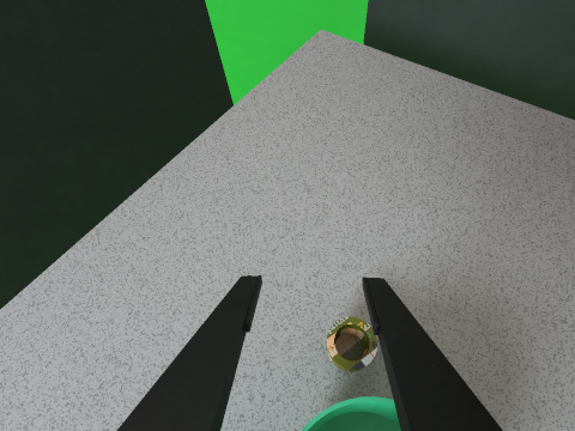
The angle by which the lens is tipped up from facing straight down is 31°.
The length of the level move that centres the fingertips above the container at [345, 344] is 1.1 inches.
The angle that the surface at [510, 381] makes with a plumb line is 90°.
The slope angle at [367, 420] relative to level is 0°.
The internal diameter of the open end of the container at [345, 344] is 0.9 inches.
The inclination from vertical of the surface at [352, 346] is 90°.
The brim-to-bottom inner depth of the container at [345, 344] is 0.9 inches.
